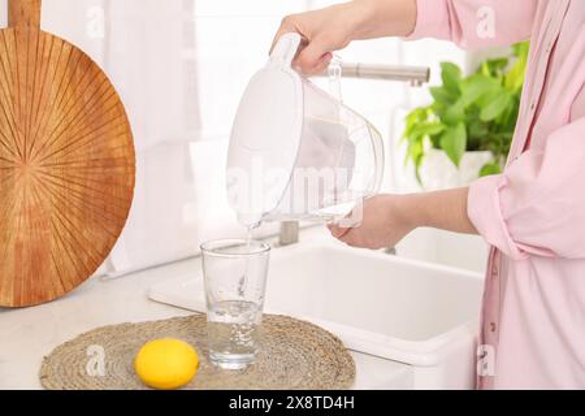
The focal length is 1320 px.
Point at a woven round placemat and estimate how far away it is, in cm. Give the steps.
Pixel: (269, 372)
Edge pixels: (43, 359), (350, 356)
Size in pixels = √((350 - 43)² + (359 - 356)²) = 307 px
Physical size ≈ 35.4 cm
Distance = focal length · physical size / size in pixels = 1320 · 35.4 / 307 = 152.2 cm
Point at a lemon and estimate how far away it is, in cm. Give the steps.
Pixel: (167, 364)
Edge pixels: (134, 365), (198, 362)
Size in pixels = √((198 - 134)² + (365 - 362)²) = 64 px
Physical size ≈ 7.0 cm
Distance = focal length · physical size / size in pixels = 1320 · 7.0 / 64 = 144.4 cm
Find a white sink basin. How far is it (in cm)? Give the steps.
Pixel: (371, 307)
Edge pixels: (155, 286), (475, 330)
Size in pixels = √((475 - 155)² + (330 - 286)²) = 323 px
Physical size ≈ 49.4 cm
Distance = focal length · physical size / size in pixels = 1320 · 49.4 / 323 = 201.9 cm
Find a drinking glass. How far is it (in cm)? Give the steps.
Pixel: (234, 299)
Edge pixels: (232, 368), (237, 239)
Size in pixels = √((237 - 232)² + (368 - 239)²) = 129 px
Physical size ≈ 14.8 cm
Distance = focal length · physical size / size in pixels = 1320 · 14.8 / 129 = 151.4 cm
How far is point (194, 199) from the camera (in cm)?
199.8
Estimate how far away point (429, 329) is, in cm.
200.1
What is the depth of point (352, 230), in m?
1.623
